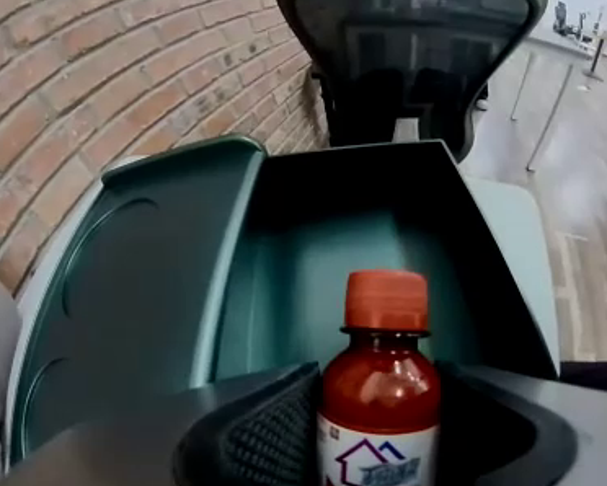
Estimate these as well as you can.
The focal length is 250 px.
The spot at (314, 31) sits 44 centimeters from the camera.
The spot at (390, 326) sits 7 centimeters from the camera.
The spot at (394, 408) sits 6 centimeters from the camera.
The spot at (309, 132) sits 102 centimeters from the camera.
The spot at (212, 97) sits 57 centimeters from the camera.
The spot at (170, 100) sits 47 centimeters from the camera.
